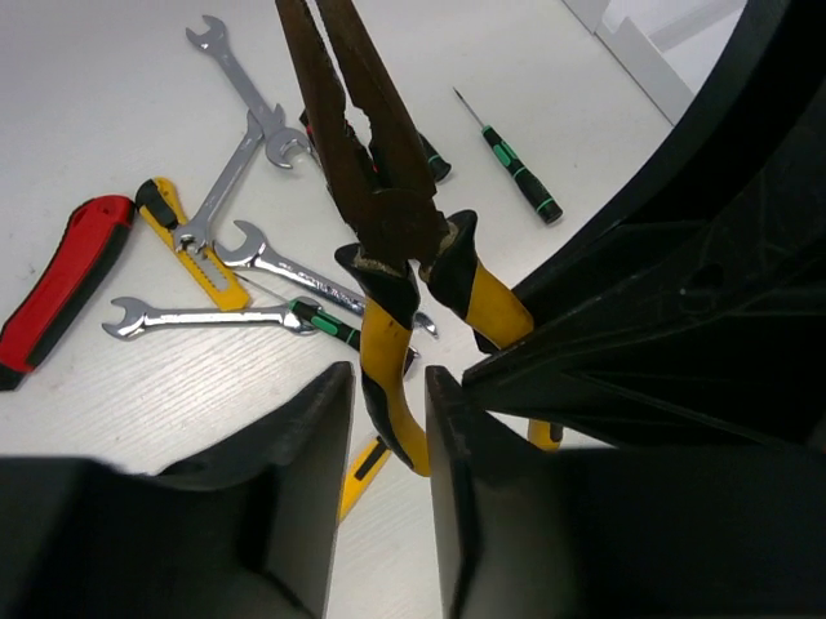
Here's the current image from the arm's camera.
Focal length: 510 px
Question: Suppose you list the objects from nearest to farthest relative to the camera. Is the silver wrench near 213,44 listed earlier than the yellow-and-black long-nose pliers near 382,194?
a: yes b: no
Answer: b

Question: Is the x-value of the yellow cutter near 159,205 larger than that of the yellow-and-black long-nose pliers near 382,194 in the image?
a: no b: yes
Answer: a

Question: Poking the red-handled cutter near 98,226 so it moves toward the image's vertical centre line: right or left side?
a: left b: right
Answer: a

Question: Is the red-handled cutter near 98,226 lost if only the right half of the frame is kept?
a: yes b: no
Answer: a

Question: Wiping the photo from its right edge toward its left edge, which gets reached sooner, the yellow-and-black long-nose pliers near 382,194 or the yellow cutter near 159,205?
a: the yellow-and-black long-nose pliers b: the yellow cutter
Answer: a

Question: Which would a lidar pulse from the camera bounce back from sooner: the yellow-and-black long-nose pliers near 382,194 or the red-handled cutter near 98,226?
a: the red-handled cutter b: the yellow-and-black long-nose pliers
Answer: b

